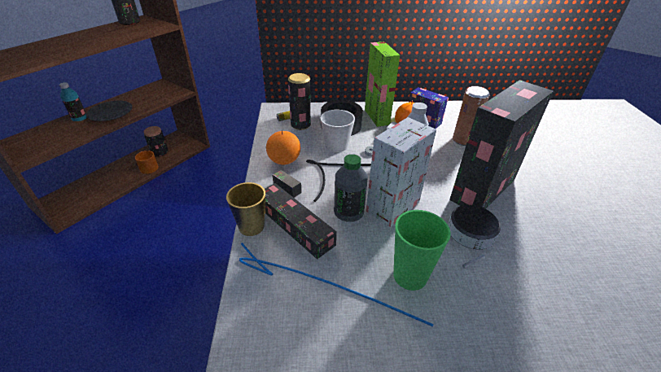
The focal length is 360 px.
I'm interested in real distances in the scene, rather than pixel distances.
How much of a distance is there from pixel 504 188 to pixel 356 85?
63.2cm

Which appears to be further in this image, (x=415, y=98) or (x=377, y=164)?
(x=415, y=98)

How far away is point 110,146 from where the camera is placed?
194.5cm

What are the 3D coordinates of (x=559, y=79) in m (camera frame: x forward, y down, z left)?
(1.235, -0.361, -0.775)

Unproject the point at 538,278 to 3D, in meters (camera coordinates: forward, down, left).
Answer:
(0.600, 0.152, -0.340)

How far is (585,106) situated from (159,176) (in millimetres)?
1735

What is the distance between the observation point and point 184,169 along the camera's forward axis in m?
1.800

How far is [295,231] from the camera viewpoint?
635 millimetres

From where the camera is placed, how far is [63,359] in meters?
1.087

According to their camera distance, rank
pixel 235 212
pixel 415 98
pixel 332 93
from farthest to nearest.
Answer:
1. pixel 332 93
2. pixel 415 98
3. pixel 235 212

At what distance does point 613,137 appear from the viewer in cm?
93.6

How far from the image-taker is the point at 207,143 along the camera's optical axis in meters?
1.930

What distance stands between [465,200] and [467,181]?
44mm

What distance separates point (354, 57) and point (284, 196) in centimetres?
65.4

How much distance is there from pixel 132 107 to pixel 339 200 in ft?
4.361

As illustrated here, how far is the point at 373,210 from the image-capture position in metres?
0.693

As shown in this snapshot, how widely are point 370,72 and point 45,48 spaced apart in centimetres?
123.2

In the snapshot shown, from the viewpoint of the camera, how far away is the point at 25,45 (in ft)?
4.366

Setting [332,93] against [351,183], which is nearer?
[351,183]

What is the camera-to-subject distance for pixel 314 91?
1218mm

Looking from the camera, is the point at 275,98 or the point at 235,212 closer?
the point at 235,212

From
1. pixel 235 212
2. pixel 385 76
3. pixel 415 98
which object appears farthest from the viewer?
pixel 415 98

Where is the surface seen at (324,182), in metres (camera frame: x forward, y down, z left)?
(0.768, -0.007, 0.013)
